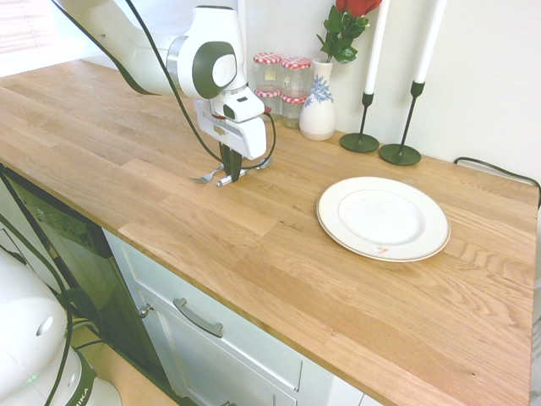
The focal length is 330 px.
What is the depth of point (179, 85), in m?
0.510
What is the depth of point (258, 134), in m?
0.620
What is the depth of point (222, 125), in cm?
67.2
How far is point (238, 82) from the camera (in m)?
0.605
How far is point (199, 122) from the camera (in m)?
0.740
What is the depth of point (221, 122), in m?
0.669
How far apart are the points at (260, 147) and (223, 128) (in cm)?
9.4
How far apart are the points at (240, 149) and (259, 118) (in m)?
0.072
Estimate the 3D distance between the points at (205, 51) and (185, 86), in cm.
6.0
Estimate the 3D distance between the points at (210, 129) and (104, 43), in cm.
27.8
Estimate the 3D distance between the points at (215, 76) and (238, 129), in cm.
13.7
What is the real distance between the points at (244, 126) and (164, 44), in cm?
18.2
